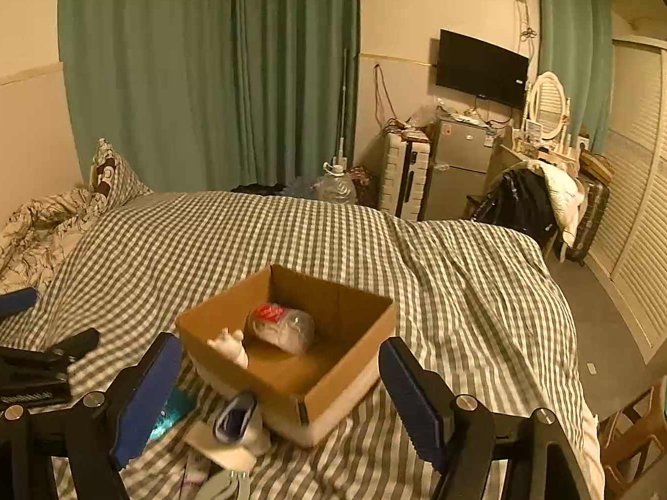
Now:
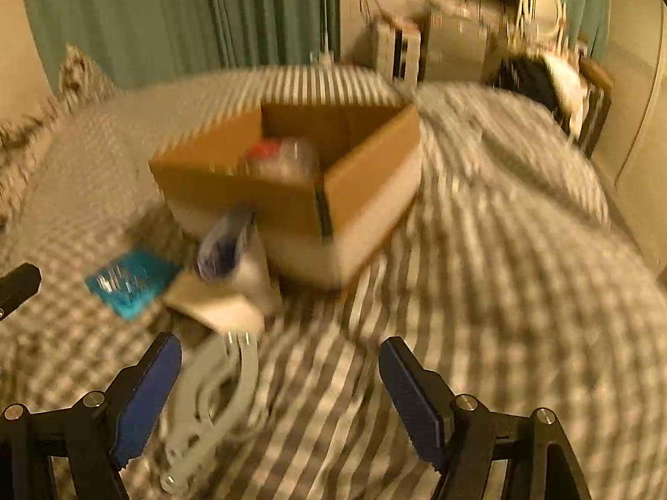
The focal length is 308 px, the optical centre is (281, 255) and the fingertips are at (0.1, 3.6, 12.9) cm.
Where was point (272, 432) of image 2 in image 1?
out of view
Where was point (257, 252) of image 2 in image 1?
[256, 420]
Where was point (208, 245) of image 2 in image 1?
[221, 414]
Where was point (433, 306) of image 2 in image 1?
[376, 466]
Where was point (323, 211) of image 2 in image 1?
[302, 411]
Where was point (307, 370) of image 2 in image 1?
[282, 497]
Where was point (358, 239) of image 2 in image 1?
[330, 417]
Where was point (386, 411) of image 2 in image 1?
out of view
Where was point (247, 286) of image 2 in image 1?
[247, 442]
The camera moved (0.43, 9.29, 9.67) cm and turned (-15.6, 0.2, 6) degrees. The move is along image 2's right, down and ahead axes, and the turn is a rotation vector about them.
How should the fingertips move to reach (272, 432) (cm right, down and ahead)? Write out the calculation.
Same point in image 1: out of view, so can't triangulate
Depth by eye: about 17.5 cm
Right of the camera: about -0.6 cm
Down from the camera: about 11.5 cm
Offset = (right, down, depth) - fingertips = (-0.6, 11.5, 17.5) - (0.1, 3.6, 12.9) = (-0.7, 7.9, 4.6) cm
Would the fingertips close on that exact spot? no
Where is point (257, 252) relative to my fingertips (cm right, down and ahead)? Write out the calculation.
Same point in image 1: (256, 420)
Lens distortion: too large to triangulate
Depth by eye: about 22.1 cm
Right of the camera = (x - centre x) * depth / focal length = (257 - 281) * 22.1 / 308 = -1.7 cm
Down from the camera = (y - centre y) * depth / focal length = (252 - 255) * 22.1 / 308 = -0.2 cm
Offset = (right, down, depth) - fingertips = (-1.7, -0.2, 22.1) - (0.1, 3.6, 12.9) = (-1.8, -3.8, 9.2) cm
Would the fingertips close on that exact spot? no
